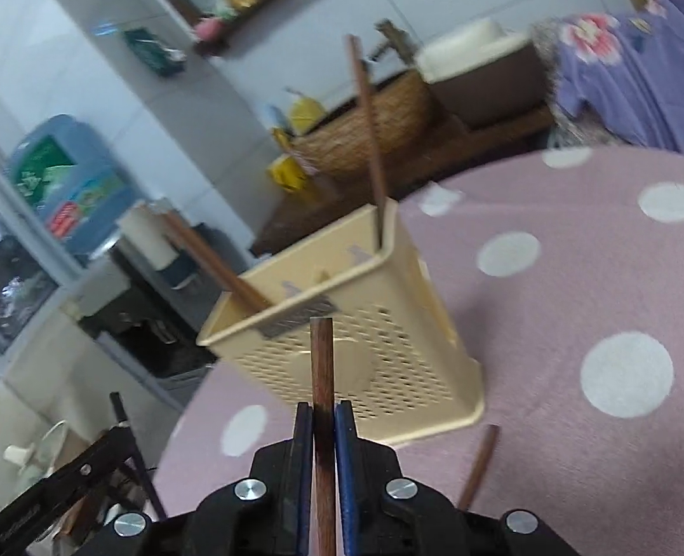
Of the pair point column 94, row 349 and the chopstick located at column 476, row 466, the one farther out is point column 94, row 349.
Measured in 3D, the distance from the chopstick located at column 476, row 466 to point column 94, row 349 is 116.2 cm.
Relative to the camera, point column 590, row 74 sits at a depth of 52.3 cm.
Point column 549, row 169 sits 44.5 cm from the camera.
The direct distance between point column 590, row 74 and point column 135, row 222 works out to 100.5 cm.
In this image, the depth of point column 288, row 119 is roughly 122.3 cm.
